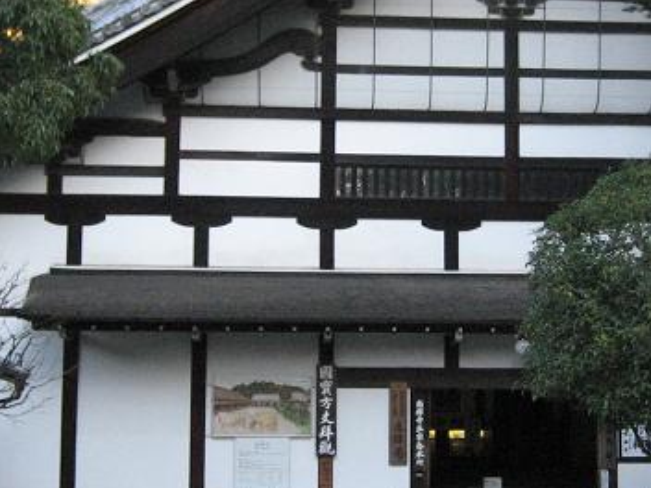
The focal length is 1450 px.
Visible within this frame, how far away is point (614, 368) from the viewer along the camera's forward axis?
13352mm

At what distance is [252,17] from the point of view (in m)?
19.4

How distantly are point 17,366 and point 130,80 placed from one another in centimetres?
381

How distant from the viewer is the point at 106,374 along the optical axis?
19.2m

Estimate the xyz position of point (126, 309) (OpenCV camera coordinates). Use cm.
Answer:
(-241, 79, 1808)

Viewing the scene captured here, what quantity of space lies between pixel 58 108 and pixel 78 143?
330 inches

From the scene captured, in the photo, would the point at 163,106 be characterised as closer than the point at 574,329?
No

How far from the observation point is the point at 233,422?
63.0ft

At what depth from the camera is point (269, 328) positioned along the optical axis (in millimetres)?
18395

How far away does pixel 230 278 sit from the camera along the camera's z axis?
19.1 meters

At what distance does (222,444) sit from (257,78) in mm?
4855

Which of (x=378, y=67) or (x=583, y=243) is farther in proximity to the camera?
(x=378, y=67)

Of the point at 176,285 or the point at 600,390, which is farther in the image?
the point at 176,285

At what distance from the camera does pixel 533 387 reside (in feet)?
46.5

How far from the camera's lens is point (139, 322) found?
709 inches

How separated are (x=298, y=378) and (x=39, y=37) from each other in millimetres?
9019

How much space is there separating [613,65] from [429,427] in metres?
5.65

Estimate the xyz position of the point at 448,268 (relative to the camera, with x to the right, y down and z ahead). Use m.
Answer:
(1.66, 0.34, 19.54)

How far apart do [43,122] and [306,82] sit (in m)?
8.96

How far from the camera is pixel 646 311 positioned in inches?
510

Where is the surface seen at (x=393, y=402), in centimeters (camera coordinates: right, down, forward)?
(90, 209, 1931)
